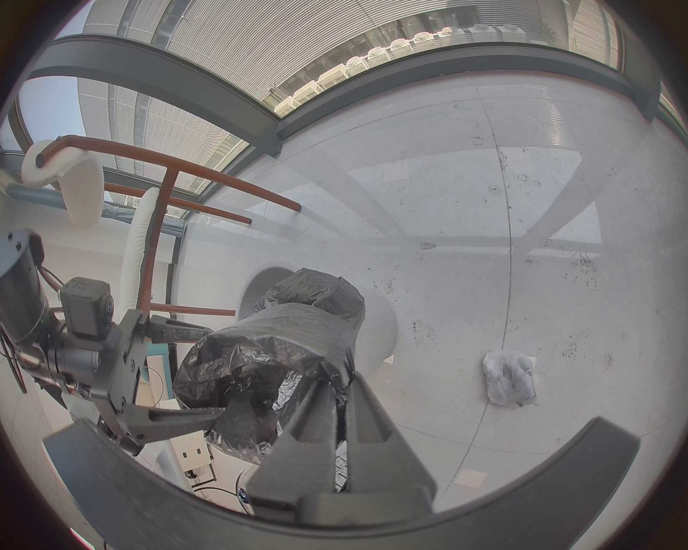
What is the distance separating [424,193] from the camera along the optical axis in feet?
1.202

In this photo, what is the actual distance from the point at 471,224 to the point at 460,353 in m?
0.246

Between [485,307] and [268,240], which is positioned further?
[268,240]

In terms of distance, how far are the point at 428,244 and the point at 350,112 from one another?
553 mm

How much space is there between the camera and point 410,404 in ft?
1.091

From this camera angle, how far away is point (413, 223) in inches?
14.83

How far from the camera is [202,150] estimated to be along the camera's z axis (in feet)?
2.830

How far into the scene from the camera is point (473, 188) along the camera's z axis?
0.307 metres

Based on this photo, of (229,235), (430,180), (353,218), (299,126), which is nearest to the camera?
(430,180)

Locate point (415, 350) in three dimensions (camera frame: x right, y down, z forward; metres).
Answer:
(0.147, 0.151, 0.346)

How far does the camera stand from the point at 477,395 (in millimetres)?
264

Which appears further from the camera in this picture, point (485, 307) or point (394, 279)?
point (394, 279)

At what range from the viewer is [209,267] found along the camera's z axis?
1086 mm

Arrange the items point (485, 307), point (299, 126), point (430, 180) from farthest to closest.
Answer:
point (299, 126)
point (430, 180)
point (485, 307)

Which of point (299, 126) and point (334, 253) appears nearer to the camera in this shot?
point (334, 253)

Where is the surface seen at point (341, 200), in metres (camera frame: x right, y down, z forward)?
(-0.004, -0.208, 0.496)

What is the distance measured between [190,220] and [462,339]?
2610 millimetres

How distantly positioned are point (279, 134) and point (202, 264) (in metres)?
1.072

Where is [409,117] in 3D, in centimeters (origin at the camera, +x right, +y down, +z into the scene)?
(18.2, -43.1, 39.7)

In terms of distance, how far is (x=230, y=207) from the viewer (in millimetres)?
984

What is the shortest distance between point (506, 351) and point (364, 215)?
42.0 centimetres

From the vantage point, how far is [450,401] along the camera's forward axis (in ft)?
0.947

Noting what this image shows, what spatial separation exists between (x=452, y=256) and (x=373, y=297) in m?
0.187
